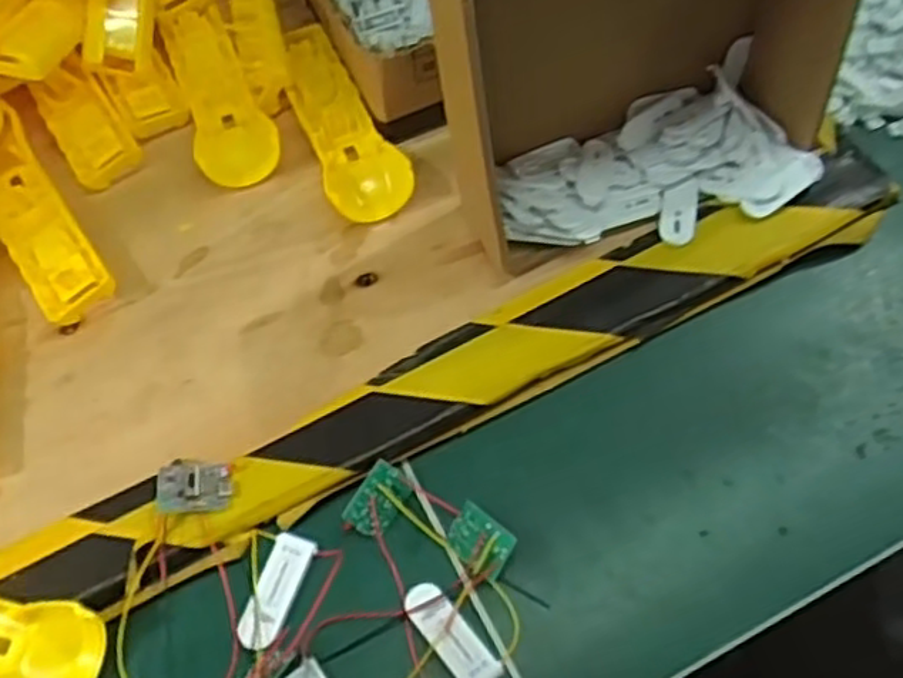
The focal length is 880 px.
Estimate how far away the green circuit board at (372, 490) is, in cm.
45.8
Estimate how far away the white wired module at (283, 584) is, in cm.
44.4
